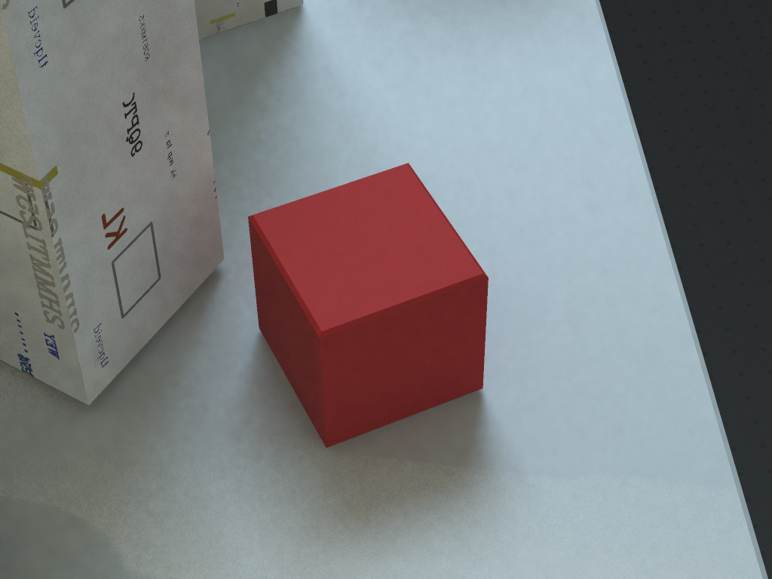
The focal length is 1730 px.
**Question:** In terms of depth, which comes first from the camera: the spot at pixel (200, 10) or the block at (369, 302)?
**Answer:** the block at (369, 302)

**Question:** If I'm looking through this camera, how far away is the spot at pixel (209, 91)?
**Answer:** ~0.565 m

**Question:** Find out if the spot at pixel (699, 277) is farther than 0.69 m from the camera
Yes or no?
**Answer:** yes

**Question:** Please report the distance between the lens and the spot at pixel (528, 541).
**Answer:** ~0.446 m

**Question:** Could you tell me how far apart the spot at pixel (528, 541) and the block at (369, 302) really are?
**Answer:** ~0.074 m

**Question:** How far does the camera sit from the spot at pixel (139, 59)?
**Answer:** ~0.427 m

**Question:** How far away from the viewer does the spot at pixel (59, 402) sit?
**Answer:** ~0.479 m

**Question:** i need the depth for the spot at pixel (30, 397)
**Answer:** ~0.480 m

